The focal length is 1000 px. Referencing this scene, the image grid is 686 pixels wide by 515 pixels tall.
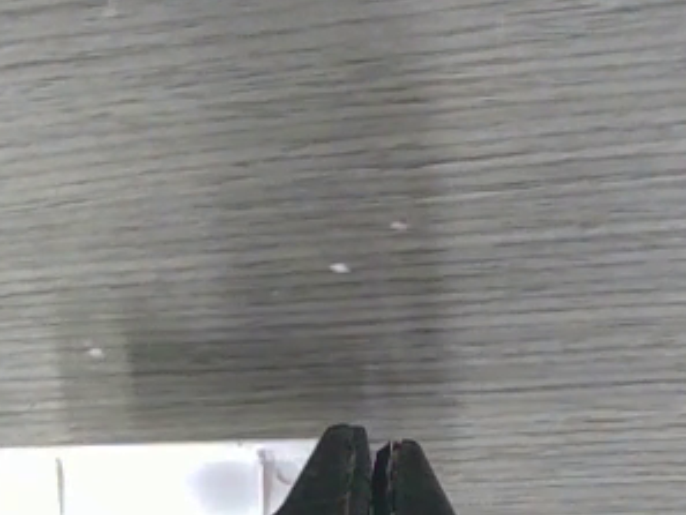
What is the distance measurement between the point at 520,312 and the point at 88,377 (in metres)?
0.074

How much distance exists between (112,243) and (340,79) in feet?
0.151

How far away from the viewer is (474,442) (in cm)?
16.5

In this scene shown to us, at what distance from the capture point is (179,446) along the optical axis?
14.8cm

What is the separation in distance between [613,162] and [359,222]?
0.040 m

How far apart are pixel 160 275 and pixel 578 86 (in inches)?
2.84

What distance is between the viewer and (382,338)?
162 millimetres

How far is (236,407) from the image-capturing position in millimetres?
170

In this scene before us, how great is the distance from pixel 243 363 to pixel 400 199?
0.039m

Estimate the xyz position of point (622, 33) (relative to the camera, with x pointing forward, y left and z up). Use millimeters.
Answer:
(143, -40, 32)

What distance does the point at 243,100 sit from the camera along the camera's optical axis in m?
0.154

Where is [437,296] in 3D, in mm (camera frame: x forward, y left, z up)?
(159, -15, -6)

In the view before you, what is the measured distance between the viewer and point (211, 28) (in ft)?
0.497

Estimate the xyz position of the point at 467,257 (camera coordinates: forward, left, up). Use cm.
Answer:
(15.6, -2.0, 0.0)

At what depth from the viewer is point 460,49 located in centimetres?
14.7

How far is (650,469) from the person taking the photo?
0.532 feet

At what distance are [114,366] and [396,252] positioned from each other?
0.173ft

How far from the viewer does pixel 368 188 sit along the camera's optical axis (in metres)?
0.155
